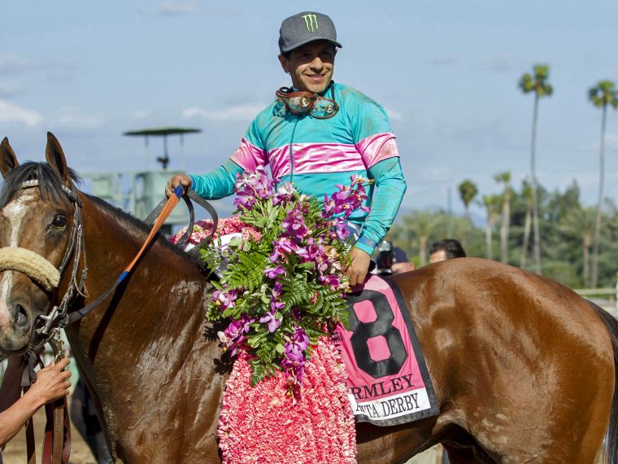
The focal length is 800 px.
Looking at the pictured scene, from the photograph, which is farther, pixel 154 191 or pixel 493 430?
pixel 154 191

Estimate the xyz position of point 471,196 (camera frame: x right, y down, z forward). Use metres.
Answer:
(15.72, -3.43, 78.10)

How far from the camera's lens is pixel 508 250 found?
76.9 m

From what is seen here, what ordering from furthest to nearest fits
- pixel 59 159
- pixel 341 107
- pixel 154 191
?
pixel 154 191 → pixel 341 107 → pixel 59 159

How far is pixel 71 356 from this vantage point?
33.9 feet

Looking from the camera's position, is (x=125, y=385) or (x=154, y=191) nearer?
(x=125, y=385)

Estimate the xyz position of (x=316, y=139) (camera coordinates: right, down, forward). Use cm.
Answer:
(4, -47, 408)

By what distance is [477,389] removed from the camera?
4061mm

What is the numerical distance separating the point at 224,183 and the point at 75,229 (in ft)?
3.69

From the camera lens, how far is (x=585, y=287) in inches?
2238

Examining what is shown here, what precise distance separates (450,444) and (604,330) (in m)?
1.10

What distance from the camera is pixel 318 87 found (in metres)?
4.19

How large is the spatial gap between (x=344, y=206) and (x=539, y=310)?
1.17m

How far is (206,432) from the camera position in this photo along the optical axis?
142 inches

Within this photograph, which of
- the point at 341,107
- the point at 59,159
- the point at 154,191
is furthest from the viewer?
the point at 154,191

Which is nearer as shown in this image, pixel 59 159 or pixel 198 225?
pixel 59 159

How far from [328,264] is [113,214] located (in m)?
1.04

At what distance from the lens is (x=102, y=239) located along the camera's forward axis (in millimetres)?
3572

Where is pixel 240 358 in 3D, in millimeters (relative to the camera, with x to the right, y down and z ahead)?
(-315, 580, 3641)

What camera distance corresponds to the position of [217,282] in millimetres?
3809

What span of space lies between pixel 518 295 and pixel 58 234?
2311mm

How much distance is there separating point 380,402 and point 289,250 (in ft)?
2.96

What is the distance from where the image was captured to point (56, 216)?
3320mm
